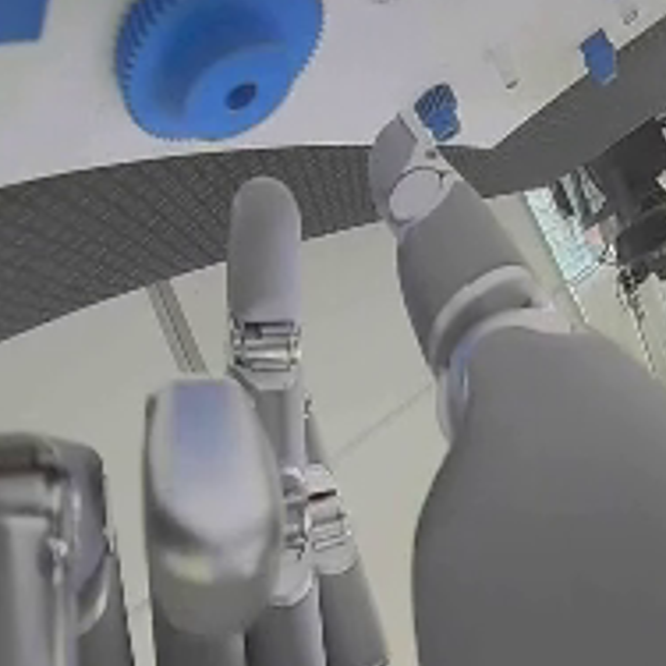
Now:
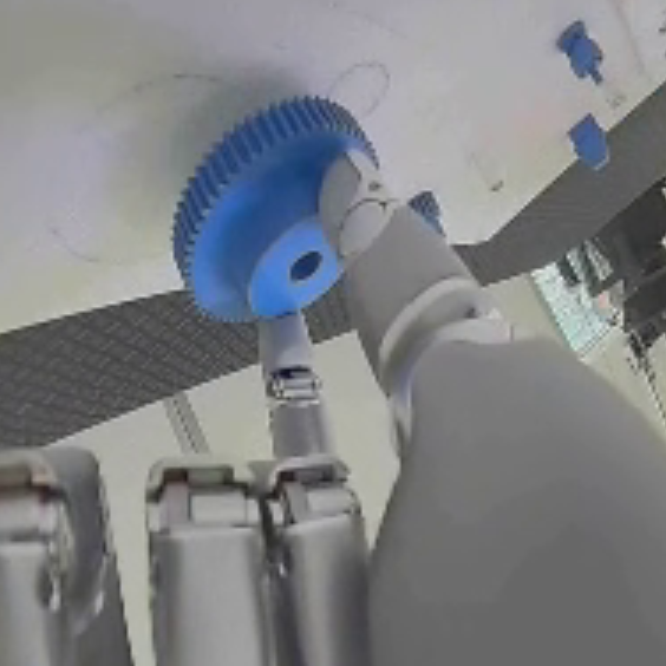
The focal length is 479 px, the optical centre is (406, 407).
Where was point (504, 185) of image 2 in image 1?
[518, 85]
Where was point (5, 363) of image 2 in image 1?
[38, 215]
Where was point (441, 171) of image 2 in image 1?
[461, 62]
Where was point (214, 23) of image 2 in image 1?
out of view
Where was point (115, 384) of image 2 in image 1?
[136, 252]
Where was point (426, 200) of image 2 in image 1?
[444, 92]
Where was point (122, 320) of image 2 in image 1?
[154, 180]
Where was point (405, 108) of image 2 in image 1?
out of view
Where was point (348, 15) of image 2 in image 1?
out of view
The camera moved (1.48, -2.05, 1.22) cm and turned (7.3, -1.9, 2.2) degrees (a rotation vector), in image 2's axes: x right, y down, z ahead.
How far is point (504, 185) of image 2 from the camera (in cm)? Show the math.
Same point in image 1: (518, 85)
Lens distortion: too large to triangulate
Depth ≈ 30.1 cm
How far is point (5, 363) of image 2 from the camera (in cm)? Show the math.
Same point in image 1: (38, 215)
Lens distortion: too large to triangulate
Depth ≈ 14.1 cm
